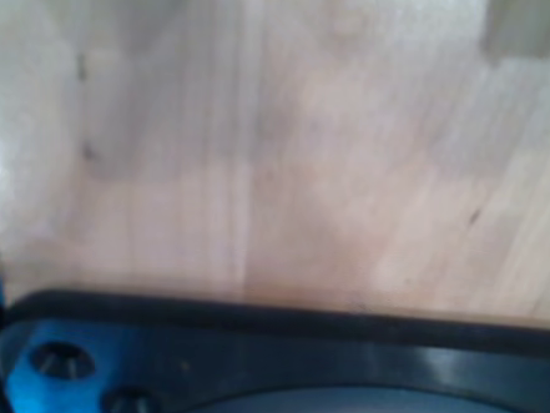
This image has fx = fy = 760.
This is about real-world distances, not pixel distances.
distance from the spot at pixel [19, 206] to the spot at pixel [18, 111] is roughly 0.018 m
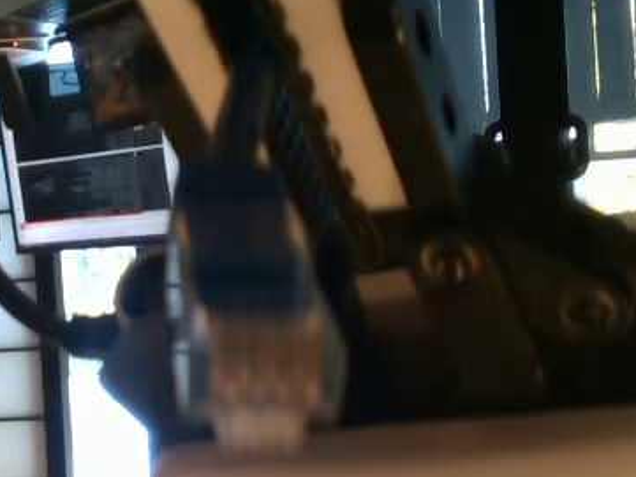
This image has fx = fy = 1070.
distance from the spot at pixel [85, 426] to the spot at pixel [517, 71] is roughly 1.287 m
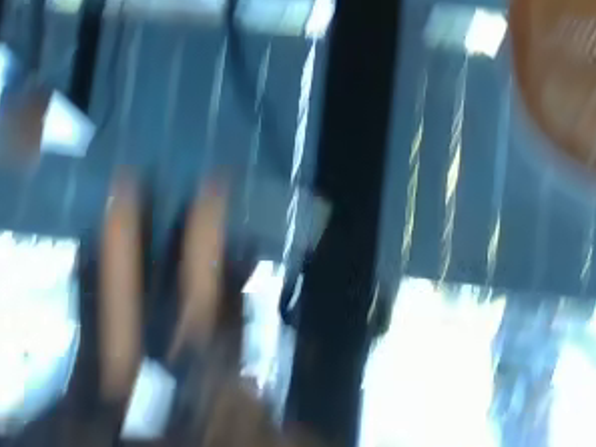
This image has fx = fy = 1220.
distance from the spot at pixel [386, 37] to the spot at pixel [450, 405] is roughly 0.825 m
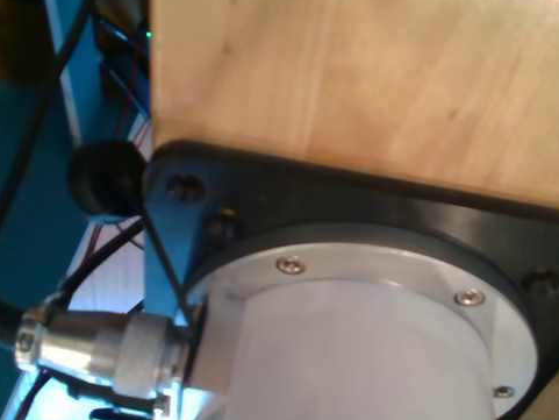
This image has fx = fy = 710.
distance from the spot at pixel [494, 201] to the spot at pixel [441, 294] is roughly 0.033 m
